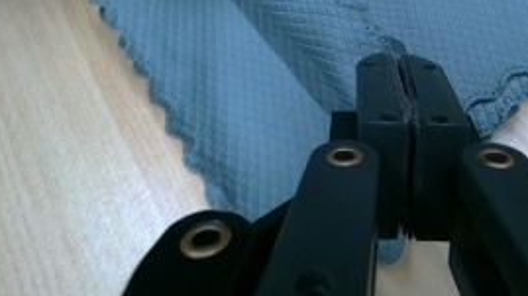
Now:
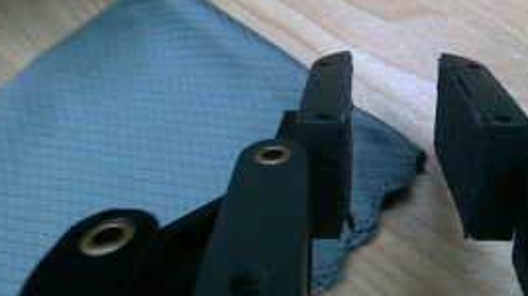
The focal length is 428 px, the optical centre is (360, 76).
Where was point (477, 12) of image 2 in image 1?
out of view
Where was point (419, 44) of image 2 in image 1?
out of view
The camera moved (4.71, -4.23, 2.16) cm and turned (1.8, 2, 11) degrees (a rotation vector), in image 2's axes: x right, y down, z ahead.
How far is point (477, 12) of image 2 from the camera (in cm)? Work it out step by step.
Same point in image 1: out of view, so can't triangulate
Depth by eye ≈ 14.2 cm
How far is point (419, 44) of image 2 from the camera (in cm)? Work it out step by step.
Same point in image 1: out of view, so can't triangulate
Depth by eye ≈ 13.8 cm
